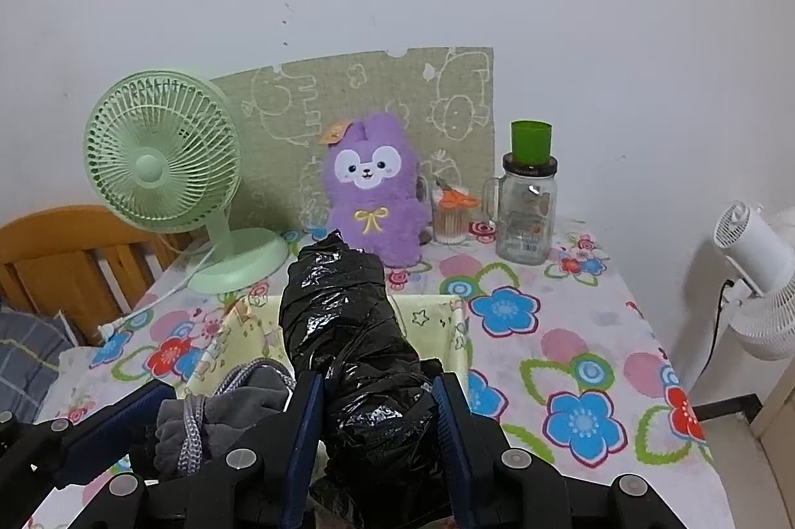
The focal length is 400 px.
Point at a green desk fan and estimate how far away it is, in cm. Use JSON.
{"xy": [163, 173], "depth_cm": 39.4}
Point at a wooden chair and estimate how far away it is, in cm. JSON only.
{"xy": [54, 263], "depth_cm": 74.2}
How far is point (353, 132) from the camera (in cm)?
53.8
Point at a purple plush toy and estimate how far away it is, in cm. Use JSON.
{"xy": [375, 192], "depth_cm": 51.0}
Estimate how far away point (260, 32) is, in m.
0.49
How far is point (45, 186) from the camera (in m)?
0.66
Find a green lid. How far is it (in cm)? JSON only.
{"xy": [531, 144], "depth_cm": 43.3}
